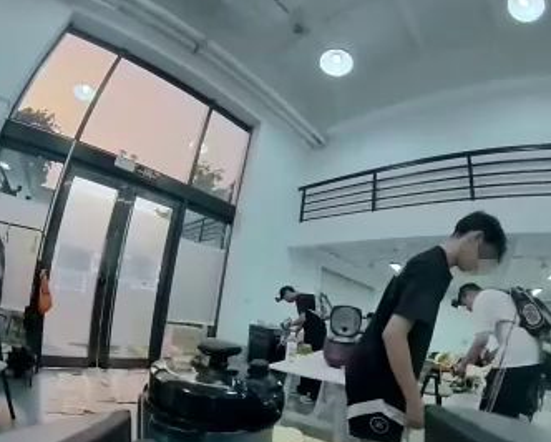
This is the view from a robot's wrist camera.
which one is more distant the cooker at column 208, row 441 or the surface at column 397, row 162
The surface at column 397, row 162.

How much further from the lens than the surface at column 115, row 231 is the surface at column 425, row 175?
0.66 m.

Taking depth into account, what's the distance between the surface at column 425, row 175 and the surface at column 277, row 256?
2.82 m.

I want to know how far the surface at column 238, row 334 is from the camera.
3.66 m.

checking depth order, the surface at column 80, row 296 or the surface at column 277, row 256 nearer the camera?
The surface at column 80, row 296.

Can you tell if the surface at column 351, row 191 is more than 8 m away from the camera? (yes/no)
No.

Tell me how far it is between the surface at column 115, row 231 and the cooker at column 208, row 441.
3.33 m.

